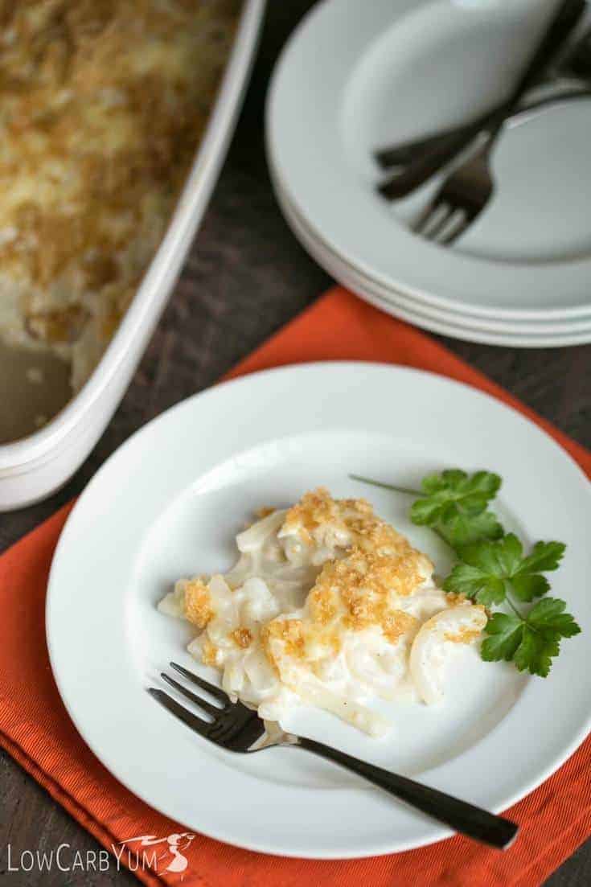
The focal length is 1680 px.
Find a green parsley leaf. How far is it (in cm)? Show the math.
Position in the image: (503, 570)
Edges: (445, 581), (559, 560)
Span in pixels = sqrt((559 - 445)^2 + (581 - 560)^2) = 116 px
Physical span ≈ 4.5 cm
Distance from the camera = focal length * physical span / span in pixels = 1680 * 4.5 / 116 = 65.2 cm
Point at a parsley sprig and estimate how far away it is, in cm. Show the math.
Position in the image: (494, 568)
Edges: (432, 474), (551, 663)
Span in pixels = sqrt((551 - 432)^2 + (663 - 474)^2) = 223 px
Physical span ≈ 8.6 cm
Distance from the camera = focal length * physical span / span in pixels = 1680 * 8.6 / 223 = 64.8 cm
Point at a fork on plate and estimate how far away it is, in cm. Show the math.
Position in the image: (271, 734)
Edges: (151, 687), (513, 838)
Span in pixels = sqrt((513 - 151)^2 + (838 - 687)^2) = 392 px
Physical span ≈ 14.1 cm
Distance from the camera = focal length * physical span / span in pixels = 1680 * 14.1 / 392 = 60.4 cm
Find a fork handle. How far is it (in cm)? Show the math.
Position in the image: (424, 798)
Edges: (298, 738), (513, 839)
Span in pixels = sqrt((513 - 298)^2 + (839 - 738)^2) = 238 px
Physical span ≈ 8.2 cm
Distance from the camera = focal length * physical span / span in pixels = 1680 * 8.2 / 238 = 57.9 cm
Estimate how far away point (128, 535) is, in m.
0.674
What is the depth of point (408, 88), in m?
0.863
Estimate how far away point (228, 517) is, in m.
0.692
